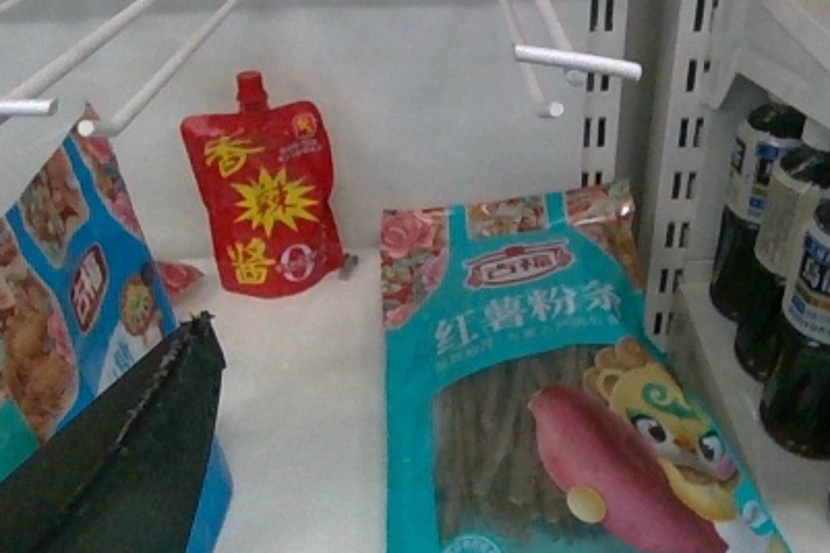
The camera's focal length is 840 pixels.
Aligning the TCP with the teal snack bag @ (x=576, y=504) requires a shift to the right.
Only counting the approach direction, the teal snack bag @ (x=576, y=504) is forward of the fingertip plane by 0.20m.
